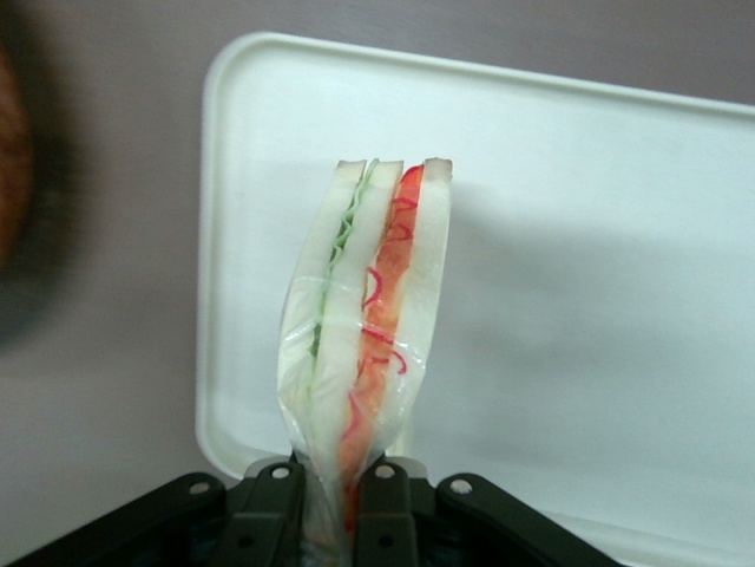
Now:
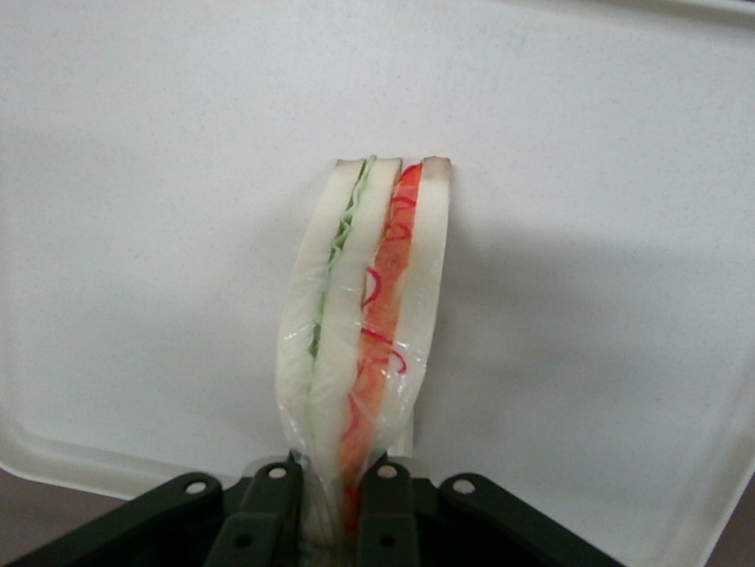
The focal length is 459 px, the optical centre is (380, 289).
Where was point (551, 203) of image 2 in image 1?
[695, 268]
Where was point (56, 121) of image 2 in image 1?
[297, 204]
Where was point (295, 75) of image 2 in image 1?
[494, 170]
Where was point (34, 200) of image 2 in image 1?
[271, 263]
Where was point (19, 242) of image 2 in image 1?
[254, 295]
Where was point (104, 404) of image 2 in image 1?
hidden
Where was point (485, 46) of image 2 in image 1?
[651, 150]
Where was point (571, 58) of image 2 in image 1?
[721, 158]
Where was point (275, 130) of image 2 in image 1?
[473, 211]
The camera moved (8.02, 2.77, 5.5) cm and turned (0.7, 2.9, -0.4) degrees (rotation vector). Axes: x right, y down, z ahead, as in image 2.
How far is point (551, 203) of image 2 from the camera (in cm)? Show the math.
Same point in image 1: (695, 268)
Lens distortion: small
Corrected for the turn = (695, 268) rotated by (-0.7, -2.9, 0.4) degrees = (662, 276)
Disparity in x = 662 - 551 = 111 px
Pixels from centre = 662 - 380 = 282 px
Depth = (focal length · move right - pixels from centre · move ahead) / disparity = (459 · 8.02 - 282 · 5.5) / 111 = (3681.18 - 1551) / 111 = 2130.18 / 111 = 19.2 cm
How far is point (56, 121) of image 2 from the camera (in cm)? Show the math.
Same point in image 1: (297, 204)
Lens distortion: small
Corrected for the turn = (297, 204) rotated by (-0.7, -2.9, 0.4) degrees = (274, 208)
Disparity in x = 274 - 56 = 218 px
Pixels from centre = 274 - 380 = -106 px
Depth = (focal length · move right - pixels from centre · move ahead) / disparity = (459 · 8.02 - (-106) · 5.5) / 218 = (3681.18 - (-583)) / 218 = 4264.18 / 218 = 19.6 cm
